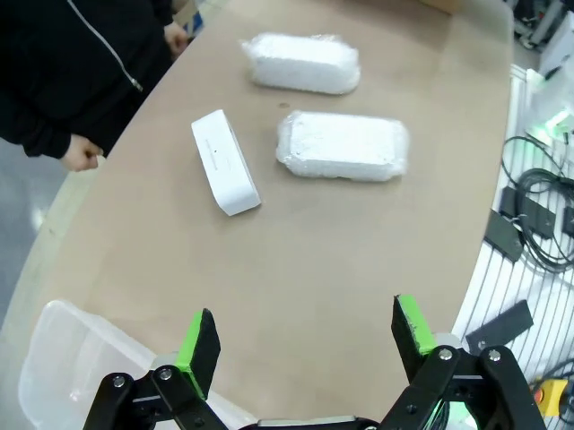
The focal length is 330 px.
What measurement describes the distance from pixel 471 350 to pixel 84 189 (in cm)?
180.6

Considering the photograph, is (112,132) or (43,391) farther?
(112,132)

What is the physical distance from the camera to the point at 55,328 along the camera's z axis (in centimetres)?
33.8

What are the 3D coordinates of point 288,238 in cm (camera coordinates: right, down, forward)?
(0.3, 2.6, 43.5)

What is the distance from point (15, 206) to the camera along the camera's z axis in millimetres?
1495

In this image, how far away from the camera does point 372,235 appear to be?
427mm

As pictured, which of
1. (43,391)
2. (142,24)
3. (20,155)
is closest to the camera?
(43,391)

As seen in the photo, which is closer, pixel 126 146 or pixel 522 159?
pixel 126 146

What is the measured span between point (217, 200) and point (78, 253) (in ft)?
0.904

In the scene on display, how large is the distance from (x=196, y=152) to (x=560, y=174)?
0.792 m

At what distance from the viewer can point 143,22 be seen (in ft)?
1.737

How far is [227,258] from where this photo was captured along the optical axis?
43.4cm

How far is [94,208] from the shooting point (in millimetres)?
471

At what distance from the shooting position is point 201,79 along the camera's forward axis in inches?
20.44

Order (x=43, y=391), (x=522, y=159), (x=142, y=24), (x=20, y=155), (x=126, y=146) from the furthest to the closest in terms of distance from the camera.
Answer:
(x=20, y=155), (x=522, y=159), (x=142, y=24), (x=126, y=146), (x=43, y=391)

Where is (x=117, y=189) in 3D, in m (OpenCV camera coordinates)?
(-0.274, -0.049, 0.476)

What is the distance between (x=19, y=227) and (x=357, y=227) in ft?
6.515

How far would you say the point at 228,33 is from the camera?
0.546m

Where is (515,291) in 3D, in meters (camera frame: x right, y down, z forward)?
(0.452, 0.142, 0.519)

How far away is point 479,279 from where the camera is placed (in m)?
0.534

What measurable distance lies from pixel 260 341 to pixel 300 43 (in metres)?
0.421

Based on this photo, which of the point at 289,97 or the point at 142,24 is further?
the point at 142,24

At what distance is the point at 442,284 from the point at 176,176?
415 millimetres
